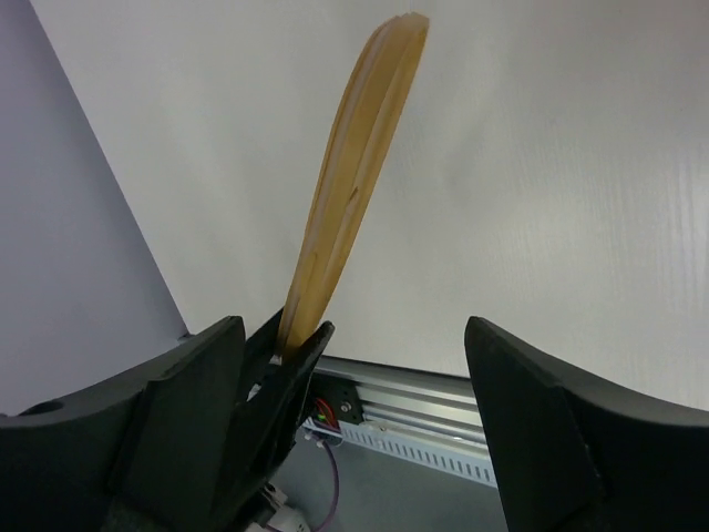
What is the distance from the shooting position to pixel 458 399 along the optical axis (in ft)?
1.516

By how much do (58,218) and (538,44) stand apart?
0.682 m

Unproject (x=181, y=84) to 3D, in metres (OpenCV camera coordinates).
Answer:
(-0.199, -0.208, 0.482)

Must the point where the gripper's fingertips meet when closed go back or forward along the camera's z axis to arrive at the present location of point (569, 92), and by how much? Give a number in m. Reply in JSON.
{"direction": "forward", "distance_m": 0.130}

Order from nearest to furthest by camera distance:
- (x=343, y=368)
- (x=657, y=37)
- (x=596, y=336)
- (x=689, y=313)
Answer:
1. (x=657, y=37)
2. (x=689, y=313)
3. (x=596, y=336)
4. (x=343, y=368)

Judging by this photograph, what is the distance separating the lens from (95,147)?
0.683 meters

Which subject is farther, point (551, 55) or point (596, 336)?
point (596, 336)

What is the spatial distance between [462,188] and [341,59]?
14.7 centimetres

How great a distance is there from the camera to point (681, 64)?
24.2cm

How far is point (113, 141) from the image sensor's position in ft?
2.021

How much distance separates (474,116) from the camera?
12.58 inches

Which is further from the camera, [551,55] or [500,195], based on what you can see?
[500,195]

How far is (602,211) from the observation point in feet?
0.983

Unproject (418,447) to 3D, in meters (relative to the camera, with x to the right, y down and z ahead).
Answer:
(0.074, 0.219, 0.536)

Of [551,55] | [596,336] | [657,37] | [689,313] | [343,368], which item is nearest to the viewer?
[657,37]

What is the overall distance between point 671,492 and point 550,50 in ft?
0.943

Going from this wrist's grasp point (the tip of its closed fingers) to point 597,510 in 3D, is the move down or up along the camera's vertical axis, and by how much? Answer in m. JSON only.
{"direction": "down", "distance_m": 0.020}

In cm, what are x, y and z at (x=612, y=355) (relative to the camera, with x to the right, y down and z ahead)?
(20.2, 6.7, 34.3)

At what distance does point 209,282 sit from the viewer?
63.8 cm

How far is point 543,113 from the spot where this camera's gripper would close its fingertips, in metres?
0.230

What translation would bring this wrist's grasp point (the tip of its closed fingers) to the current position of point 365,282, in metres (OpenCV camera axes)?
(0.008, -0.007, 0.310)

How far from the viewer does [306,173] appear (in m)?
0.437

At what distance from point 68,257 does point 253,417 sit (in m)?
0.624

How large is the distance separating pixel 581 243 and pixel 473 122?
119 mm

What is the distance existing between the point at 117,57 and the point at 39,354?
0.435 meters

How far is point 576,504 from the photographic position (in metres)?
0.076

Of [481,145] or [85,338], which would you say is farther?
[85,338]
